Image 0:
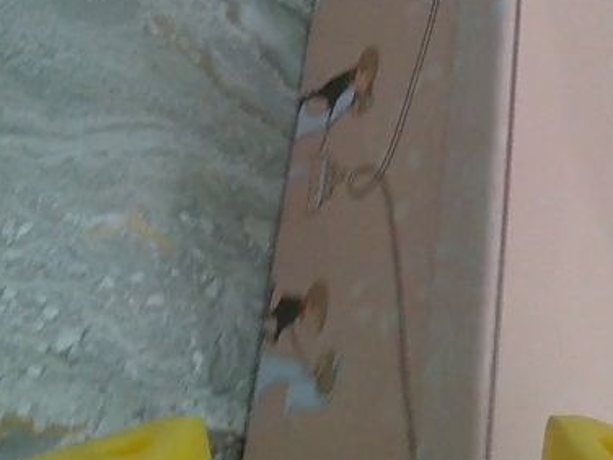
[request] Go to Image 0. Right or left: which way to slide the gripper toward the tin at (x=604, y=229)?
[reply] Right
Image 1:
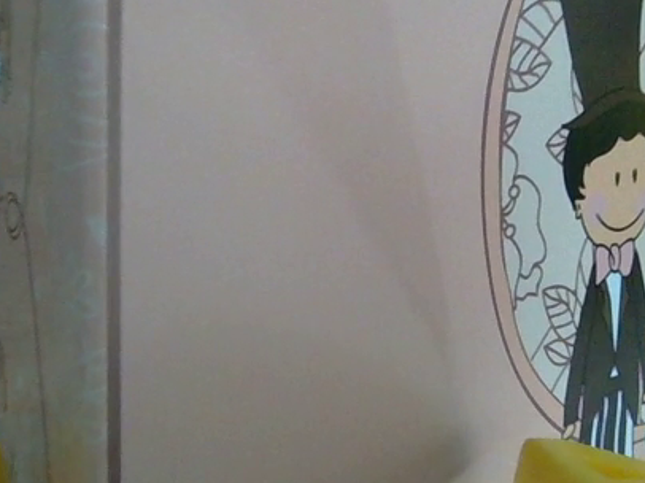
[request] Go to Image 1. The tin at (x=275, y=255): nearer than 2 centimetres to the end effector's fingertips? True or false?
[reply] False
